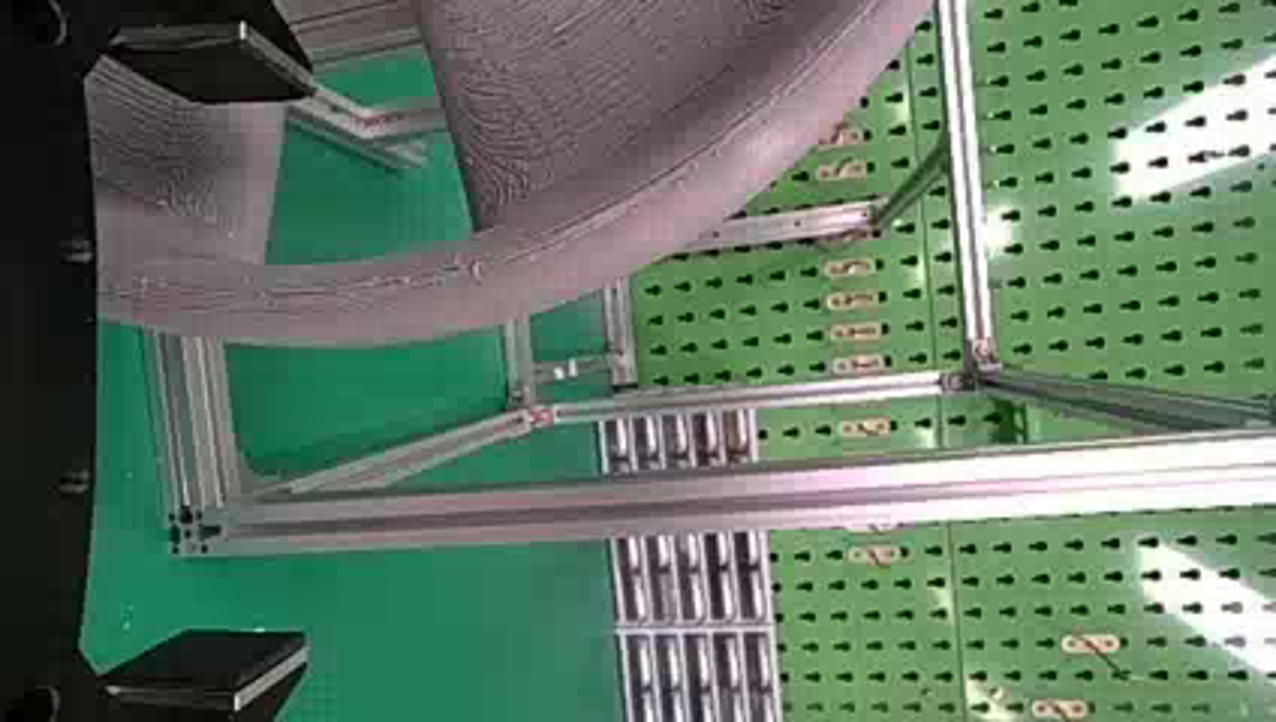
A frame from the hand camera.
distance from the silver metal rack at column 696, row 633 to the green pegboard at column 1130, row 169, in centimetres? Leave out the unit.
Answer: 91.1
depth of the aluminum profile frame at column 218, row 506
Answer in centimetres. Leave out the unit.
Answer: 26.4
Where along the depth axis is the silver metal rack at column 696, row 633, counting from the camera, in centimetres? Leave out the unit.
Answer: 91.2
